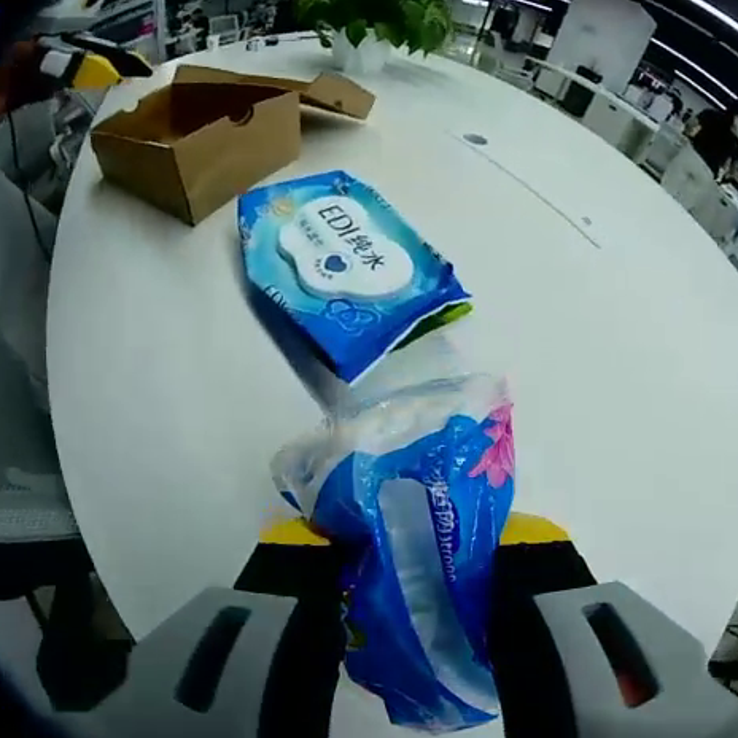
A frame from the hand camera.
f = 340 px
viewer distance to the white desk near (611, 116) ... 187.0 cm
